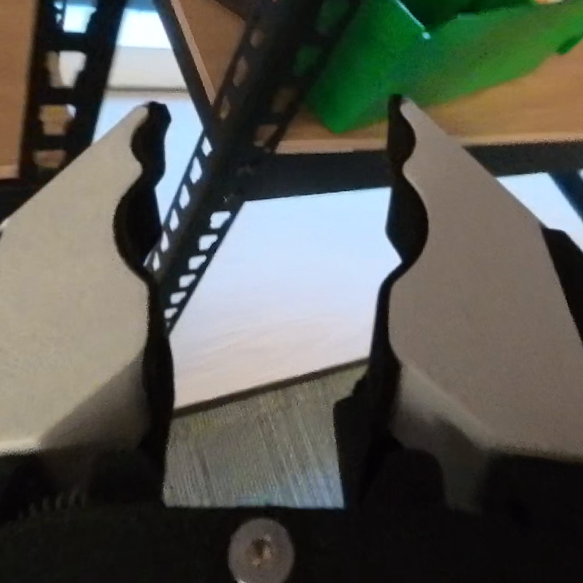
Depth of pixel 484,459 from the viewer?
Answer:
It's roughly 6.9 cm from the lens.
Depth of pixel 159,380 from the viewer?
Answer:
It's roughly 7.8 cm from the lens.
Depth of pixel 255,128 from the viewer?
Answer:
It's roughly 31.1 cm from the lens.
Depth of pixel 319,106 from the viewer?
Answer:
It's roughly 35.6 cm from the lens.
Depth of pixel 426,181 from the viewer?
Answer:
It's roughly 10.1 cm from the lens.
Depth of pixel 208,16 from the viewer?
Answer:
It's roughly 37.0 cm from the lens.
